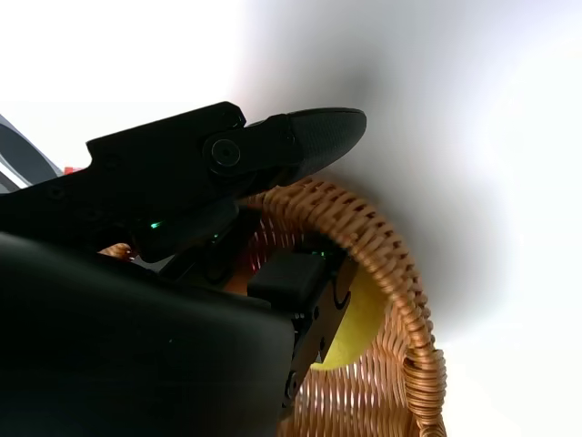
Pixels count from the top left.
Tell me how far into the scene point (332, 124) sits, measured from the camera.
101 mm.
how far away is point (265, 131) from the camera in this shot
89 mm.
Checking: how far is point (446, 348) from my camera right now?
261 mm.
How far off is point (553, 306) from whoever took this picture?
187 mm.
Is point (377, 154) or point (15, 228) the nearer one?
Point (15, 228).
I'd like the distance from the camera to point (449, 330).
243 mm.
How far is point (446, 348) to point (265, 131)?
238 mm.
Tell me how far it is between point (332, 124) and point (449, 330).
199 mm.
